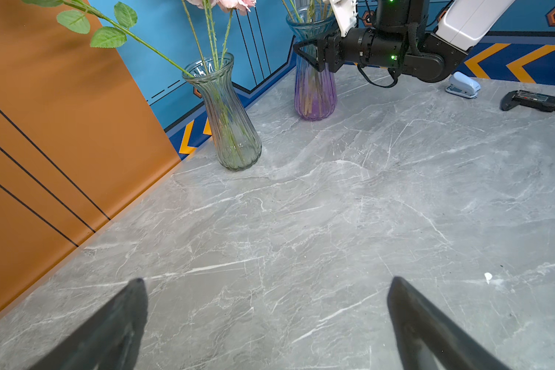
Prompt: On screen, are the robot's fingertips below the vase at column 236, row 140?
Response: Yes.

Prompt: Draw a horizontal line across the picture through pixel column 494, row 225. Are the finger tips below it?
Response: Yes.

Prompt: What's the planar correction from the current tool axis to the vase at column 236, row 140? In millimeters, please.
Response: The in-plane displacement from the gripper axis to the vase at column 236, row 140 amounts to 69 mm to the left and 128 mm down.

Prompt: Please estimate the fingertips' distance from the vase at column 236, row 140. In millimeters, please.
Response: The gap from the gripper tips to the vase at column 236, row 140 is around 436 mm.

